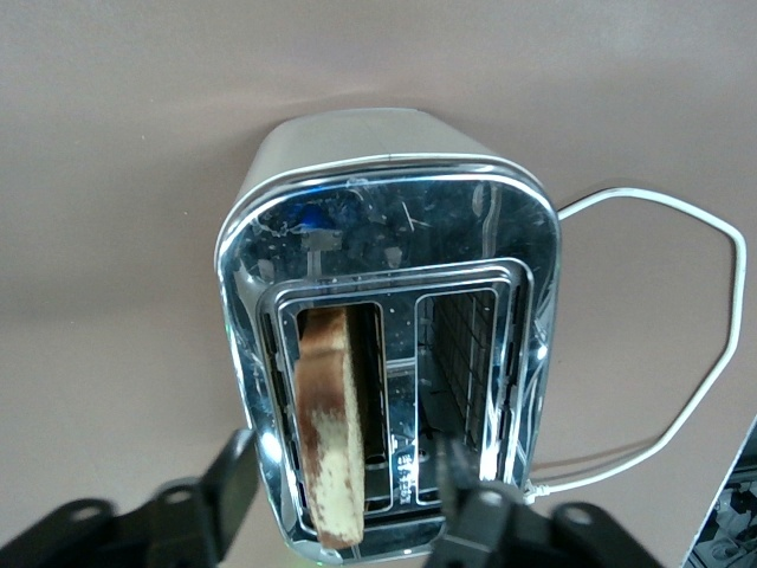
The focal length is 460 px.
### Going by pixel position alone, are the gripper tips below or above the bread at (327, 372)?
below

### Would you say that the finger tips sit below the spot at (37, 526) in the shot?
no

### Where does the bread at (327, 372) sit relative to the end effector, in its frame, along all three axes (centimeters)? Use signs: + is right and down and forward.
[-1.1, -2.3, 2.2]

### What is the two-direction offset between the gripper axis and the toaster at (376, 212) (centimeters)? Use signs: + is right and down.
[0.9, -8.6]

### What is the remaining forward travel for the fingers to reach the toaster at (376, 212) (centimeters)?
2.3

